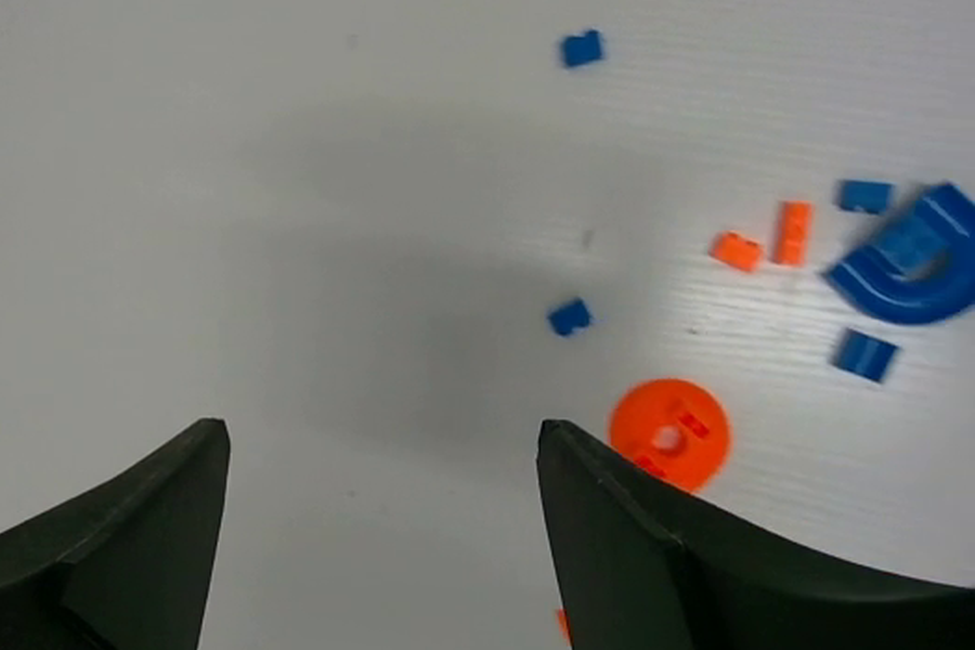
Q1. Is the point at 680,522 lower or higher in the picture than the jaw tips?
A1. lower

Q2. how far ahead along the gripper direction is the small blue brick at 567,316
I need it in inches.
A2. about 4.7 in

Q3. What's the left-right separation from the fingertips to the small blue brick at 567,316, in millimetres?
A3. right: 76 mm

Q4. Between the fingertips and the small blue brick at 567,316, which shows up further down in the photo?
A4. the fingertips

